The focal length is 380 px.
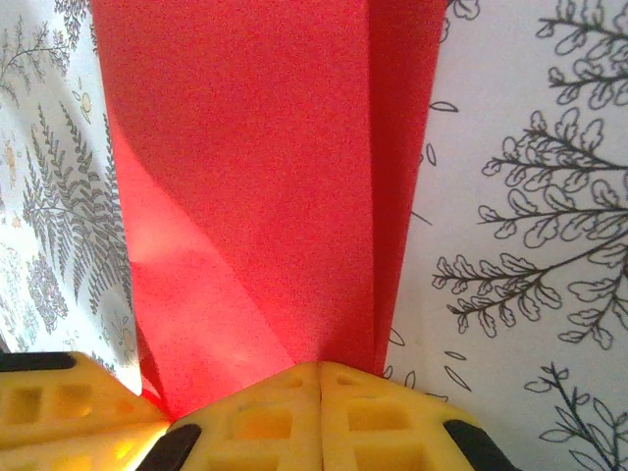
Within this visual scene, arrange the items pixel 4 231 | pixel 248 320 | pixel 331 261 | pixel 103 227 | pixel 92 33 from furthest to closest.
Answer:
pixel 4 231 > pixel 103 227 > pixel 92 33 > pixel 248 320 > pixel 331 261

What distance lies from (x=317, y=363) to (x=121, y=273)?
0.110 m

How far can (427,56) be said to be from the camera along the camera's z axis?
0.064 m

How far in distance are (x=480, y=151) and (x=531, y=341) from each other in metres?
0.032

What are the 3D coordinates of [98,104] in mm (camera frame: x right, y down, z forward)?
(-83, -50, 145)

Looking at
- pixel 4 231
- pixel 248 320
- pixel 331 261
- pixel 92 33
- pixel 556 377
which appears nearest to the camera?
pixel 556 377

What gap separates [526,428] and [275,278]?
59 mm

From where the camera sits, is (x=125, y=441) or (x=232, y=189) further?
(x=125, y=441)

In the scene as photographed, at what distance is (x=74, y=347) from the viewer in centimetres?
22.1

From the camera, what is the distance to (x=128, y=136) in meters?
0.121

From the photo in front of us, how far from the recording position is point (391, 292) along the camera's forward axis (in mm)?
76

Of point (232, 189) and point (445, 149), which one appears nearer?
point (445, 149)

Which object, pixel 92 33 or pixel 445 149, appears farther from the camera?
pixel 92 33

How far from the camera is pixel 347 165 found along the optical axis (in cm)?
7.5

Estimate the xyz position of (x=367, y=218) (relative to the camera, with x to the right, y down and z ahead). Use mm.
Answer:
(10, -3, 75)

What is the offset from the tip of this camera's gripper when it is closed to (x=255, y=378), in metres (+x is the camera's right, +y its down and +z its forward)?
(-0.018, 0.005, 0.014)

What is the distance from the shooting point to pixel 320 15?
0.232ft

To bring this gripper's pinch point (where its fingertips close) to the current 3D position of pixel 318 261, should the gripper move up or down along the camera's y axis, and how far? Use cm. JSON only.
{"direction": "up", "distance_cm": 3.0}

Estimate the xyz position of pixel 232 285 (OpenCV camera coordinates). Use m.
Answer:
(-0.023, 0.014, 0.105)

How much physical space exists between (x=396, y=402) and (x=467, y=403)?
14 millimetres

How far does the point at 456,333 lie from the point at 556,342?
16 millimetres

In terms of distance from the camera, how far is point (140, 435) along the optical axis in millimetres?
122

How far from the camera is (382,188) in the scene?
72 mm

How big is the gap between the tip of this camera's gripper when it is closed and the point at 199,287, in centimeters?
4.7

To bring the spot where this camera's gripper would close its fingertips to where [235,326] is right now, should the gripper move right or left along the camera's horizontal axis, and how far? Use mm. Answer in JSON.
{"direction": "left", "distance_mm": 24}

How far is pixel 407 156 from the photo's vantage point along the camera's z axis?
6.9cm
